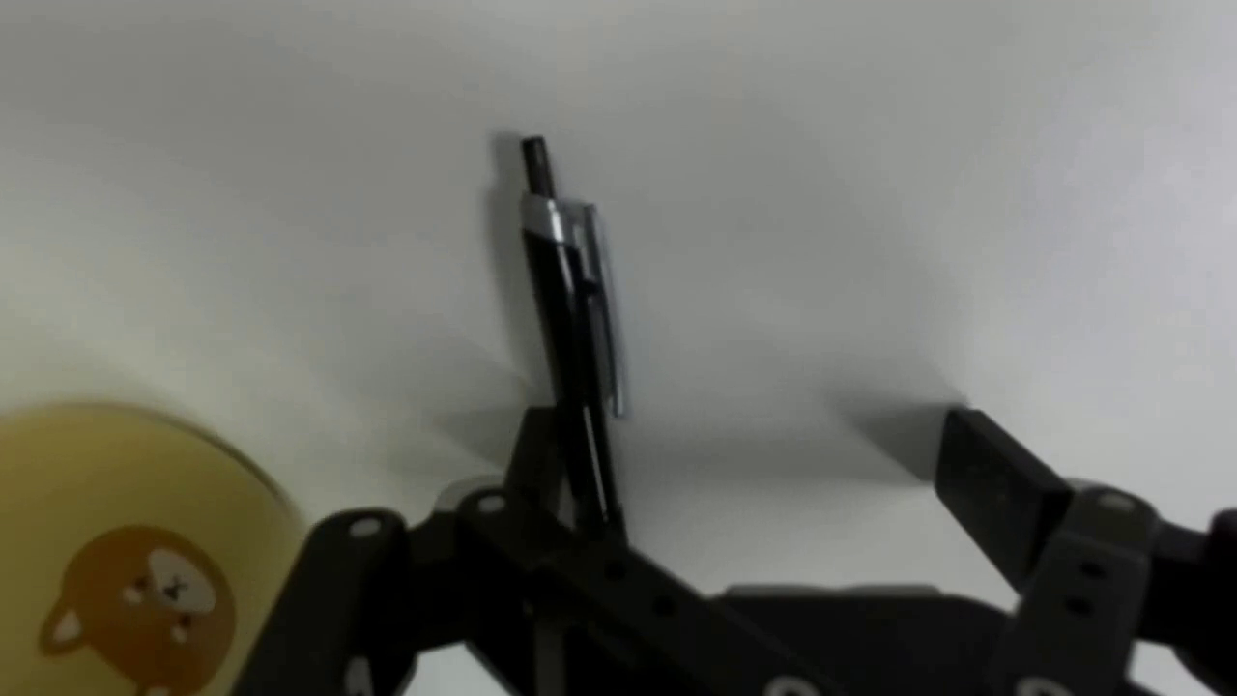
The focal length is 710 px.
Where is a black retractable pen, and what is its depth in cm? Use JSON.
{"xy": [556, 249], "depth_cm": 13.8}
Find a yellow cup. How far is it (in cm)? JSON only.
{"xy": [152, 533], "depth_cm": 12.5}
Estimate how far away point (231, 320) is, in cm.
14.7
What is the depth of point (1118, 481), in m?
0.164
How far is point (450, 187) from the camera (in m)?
0.138
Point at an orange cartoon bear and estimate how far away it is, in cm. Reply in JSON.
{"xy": [143, 607], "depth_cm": 11.5}
